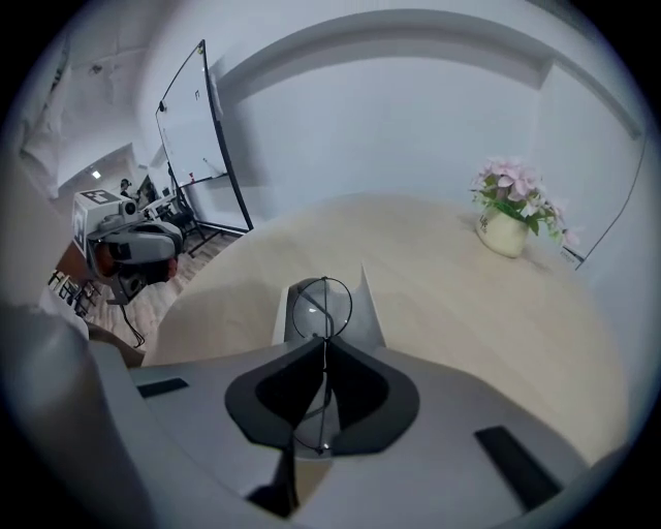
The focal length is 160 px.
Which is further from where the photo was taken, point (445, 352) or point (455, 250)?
point (455, 250)

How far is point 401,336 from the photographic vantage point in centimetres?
14.8

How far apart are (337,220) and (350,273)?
0.171 meters

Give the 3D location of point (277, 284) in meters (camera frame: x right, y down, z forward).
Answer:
(-0.077, 0.031, 0.215)

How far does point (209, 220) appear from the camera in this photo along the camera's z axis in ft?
6.549

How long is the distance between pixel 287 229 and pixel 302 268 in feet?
0.451

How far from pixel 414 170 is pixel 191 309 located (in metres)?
0.950

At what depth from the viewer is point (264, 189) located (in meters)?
1.172

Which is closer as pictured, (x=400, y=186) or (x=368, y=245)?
(x=368, y=245)

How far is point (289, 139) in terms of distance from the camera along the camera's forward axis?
82.0 centimetres

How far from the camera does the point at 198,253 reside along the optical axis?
1.707m

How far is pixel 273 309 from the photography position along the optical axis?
184 mm

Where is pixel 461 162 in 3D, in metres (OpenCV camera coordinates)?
(0.606, -0.466, 0.525)

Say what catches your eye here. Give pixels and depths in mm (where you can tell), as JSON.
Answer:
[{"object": "case", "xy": [284, 310], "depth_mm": 168}, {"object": "whiteboard", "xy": [196, 156]}]

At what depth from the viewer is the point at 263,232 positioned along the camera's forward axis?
33.5 cm

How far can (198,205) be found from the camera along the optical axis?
1.898m

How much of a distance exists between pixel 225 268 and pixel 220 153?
37.87 inches

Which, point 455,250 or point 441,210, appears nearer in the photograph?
point 455,250
